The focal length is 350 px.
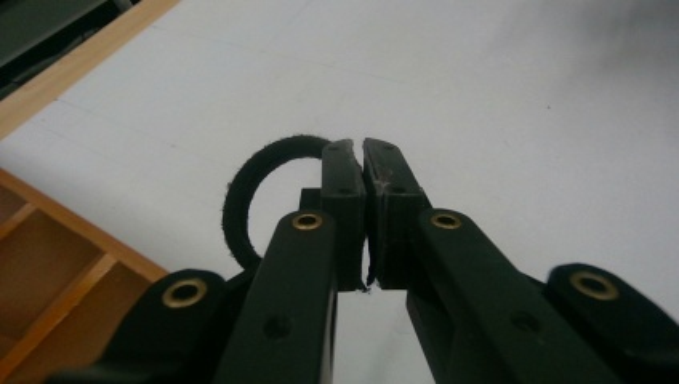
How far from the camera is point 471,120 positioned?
0.239m

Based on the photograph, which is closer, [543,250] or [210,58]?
[543,250]

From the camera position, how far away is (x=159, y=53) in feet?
1.102

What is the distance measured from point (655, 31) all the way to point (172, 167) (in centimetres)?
38.1

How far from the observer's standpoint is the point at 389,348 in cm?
16.5

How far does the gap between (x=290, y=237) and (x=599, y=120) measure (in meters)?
0.244

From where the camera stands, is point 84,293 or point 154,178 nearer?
point 84,293

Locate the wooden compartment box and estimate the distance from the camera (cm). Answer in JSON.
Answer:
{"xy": [56, 280], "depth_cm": 19.3}

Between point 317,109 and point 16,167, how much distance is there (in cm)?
23.9

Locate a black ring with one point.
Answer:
(241, 199)

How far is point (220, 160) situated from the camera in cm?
24.7

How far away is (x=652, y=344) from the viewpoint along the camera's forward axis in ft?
0.167

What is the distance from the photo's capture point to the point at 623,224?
0.608ft

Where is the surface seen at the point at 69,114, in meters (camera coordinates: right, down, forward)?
(-0.234, -0.068, 0.299)

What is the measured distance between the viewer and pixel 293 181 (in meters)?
0.228

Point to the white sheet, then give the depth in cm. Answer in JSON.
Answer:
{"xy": [497, 96], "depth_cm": 24.9}

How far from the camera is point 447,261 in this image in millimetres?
66

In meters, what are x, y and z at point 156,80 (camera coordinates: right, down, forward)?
(-0.165, -0.101, 0.311)

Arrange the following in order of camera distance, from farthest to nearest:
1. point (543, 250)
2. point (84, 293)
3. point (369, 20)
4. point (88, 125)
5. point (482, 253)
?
point (369, 20)
point (88, 125)
point (543, 250)
point (84, 293)
point (482, 253)

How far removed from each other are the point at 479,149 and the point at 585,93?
9.2cm
